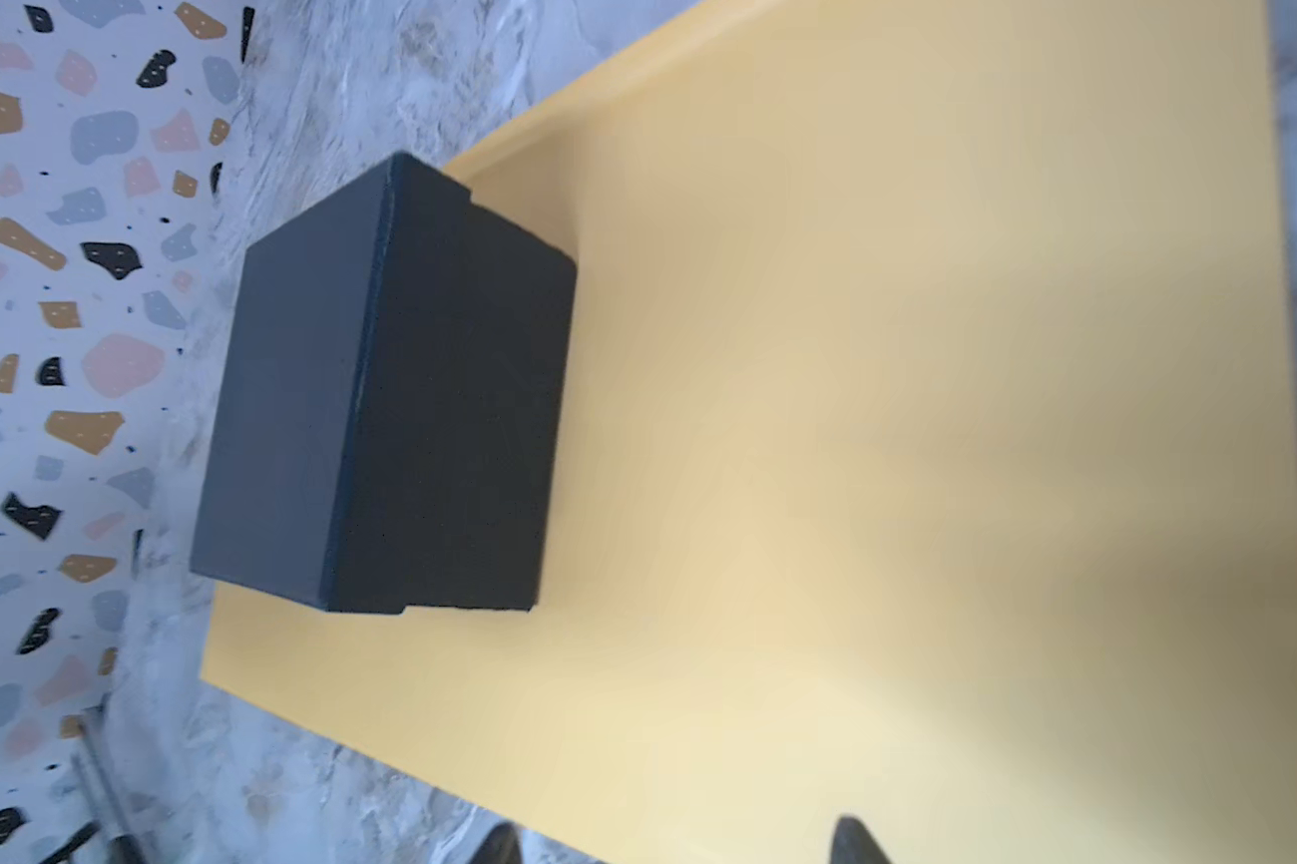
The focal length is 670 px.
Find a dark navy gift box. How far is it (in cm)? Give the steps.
Position in the image: (374, 387)
Endpoints: (358, 613), (433, 167)
Apparent size = sqrt((433 - 358)**2 + (613 - 167)**2) = 452 px
True size ~ 12.8 cm
Depth = focal length * true size / apparent size = 670 * 12.8 / 452 = 19.0 cm
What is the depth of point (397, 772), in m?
0.29
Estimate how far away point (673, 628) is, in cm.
20.4
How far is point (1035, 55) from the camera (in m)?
0.16
